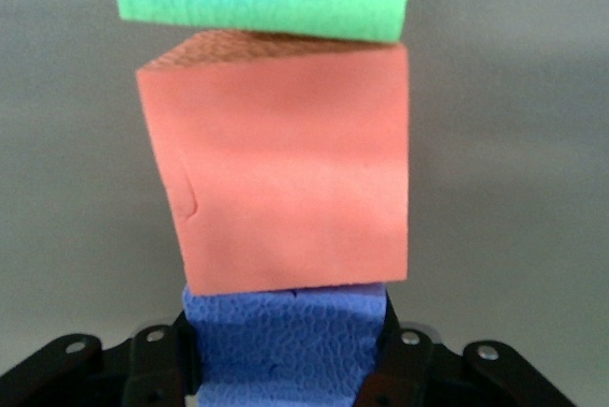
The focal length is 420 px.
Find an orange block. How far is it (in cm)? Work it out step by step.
Pixel: (278, 132)
Edge pixels: (158, 166), (406, 149)
Apparent span = √((406 - 158)² + (166 - 149)²) = 249 px
Physical span ≈ 5.7 cm
Depth = focal length × physical span / apparent span = 420 × 5.7 / 249 = 9.6 cm
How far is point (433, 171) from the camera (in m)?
0.161
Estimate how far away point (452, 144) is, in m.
0.157
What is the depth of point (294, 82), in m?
0.089
